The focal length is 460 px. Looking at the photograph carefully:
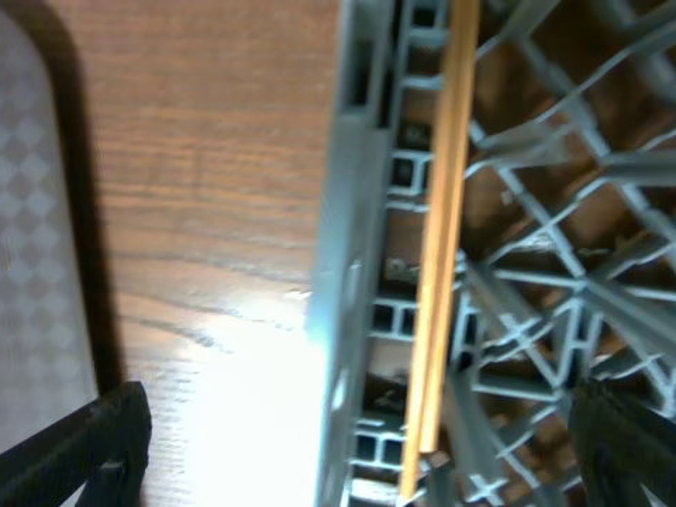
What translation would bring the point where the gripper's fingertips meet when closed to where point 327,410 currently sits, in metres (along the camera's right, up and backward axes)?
(-0.007, -0.011, -0.037)

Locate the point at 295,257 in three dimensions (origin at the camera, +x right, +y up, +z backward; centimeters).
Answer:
(-2.1, -0.2, -23.1)

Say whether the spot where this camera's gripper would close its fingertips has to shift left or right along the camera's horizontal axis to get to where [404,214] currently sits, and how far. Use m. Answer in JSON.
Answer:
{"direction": "right", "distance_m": 0.027}

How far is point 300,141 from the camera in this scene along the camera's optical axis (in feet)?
0.72

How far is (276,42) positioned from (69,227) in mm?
141

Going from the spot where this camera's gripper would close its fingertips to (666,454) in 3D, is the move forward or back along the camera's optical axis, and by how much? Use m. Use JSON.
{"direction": "back", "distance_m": 0.033}

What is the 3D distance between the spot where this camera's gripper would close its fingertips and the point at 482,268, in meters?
0.12

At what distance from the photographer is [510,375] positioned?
0.22 meters

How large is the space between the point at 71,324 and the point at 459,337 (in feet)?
0.67

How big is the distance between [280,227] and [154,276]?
2.89 inches

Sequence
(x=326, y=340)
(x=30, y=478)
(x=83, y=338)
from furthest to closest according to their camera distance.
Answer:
(x=83, y=338) → (x=326, y=340) → (x=30, y=478)

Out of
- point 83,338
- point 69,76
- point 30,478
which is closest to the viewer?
point 30,478

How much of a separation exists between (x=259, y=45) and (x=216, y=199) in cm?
7.6

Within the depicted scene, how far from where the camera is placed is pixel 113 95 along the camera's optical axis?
22.9 centimetres

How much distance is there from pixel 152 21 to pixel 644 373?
0.29 meters

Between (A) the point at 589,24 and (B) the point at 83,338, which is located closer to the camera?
(A) the point at 589,24

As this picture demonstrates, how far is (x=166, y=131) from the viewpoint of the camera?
0.23m

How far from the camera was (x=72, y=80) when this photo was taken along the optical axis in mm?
231

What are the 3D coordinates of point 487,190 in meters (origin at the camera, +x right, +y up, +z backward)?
(0.069, 0.029, -0.208)

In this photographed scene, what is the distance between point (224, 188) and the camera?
23.0 centimetres

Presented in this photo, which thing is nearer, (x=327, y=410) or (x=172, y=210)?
(x=327, y=410)

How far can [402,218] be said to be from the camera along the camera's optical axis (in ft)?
0.71

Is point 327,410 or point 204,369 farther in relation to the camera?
point 204,369

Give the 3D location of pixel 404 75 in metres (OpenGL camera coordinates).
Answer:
(0.030, 0.079, -0.200)

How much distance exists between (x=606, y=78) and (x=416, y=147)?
0.288ft

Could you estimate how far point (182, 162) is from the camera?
230 mm

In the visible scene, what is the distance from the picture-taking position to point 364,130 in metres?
0.13
